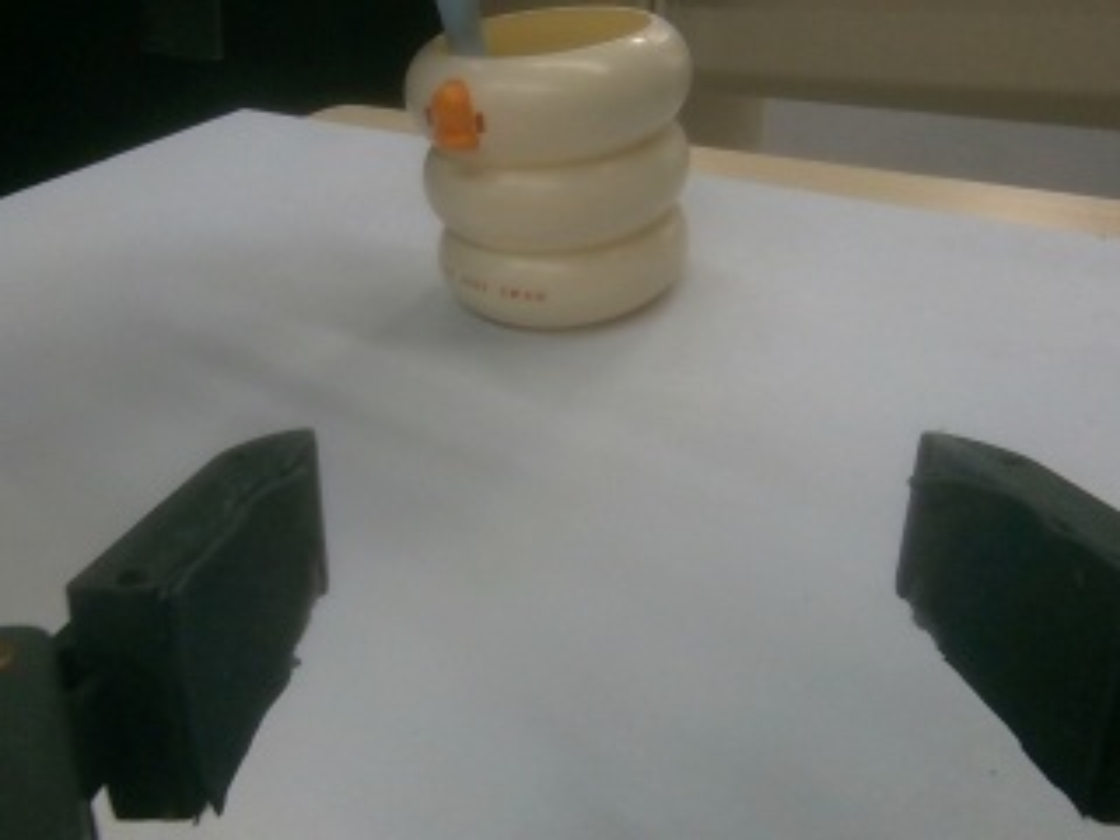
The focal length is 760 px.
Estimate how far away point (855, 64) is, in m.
1.507
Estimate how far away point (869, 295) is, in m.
0.298
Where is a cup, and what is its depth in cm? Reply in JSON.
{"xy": [558, 155], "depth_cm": 25.3}
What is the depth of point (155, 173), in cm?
49.8
